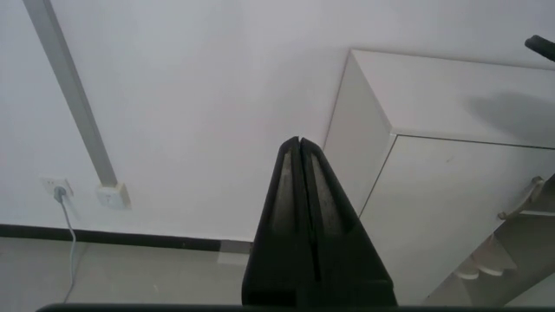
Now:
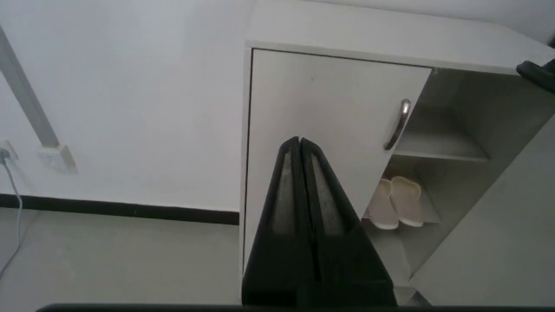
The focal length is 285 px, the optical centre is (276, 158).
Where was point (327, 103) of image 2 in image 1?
[455, 181]
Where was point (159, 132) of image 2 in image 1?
[222, 172]
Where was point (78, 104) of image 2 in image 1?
[143, 146]
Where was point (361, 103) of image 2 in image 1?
[490, 180]
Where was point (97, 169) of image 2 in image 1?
[152, 205]
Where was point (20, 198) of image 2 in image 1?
[73, 231]
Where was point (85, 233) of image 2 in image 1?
[136, 267]
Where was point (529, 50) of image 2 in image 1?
out of view
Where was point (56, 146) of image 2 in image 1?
[115, 185]
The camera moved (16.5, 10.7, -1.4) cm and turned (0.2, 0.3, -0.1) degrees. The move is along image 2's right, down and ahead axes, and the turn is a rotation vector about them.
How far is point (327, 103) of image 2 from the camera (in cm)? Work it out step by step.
In image 1: (455, 181)
Lens distortion: small
Without the rotation = (455, 181) rotated by (-0.2, -0.3, 0.1) degrees = (453, 182)
Parallax in x = 453 - 327 = 126 px
Pixels from centre = 453 - 276 = 177 px
Depth = (focal length * move right - pixels from centre * move ahead) / parallax = (285 * 16.5 - 177 * (-1.4)) / 126 = (4702.5 - (-247.8)) / 126 = 4950.3 / 126 = 39.3 cm
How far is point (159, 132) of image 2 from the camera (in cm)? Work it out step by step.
In image 1: (222, 172)
Lens distortion: small
Without the rotation = (222, 172) rotated by (-0.2, -0.3, 0.1) degrees = (220, 173)
Parallax in x = 220 - 159 = 61 px
Pixels from centre = 220 - 276 = -56 px
Depth = (focal length * move right - pixels from centre * move ahead) / parallax = (285 * 16.5 - (-56) * (-1.4)) / 61 = (4702.5 - 78.4) / 61 = 4624.1 / 61 = 75.8 cm
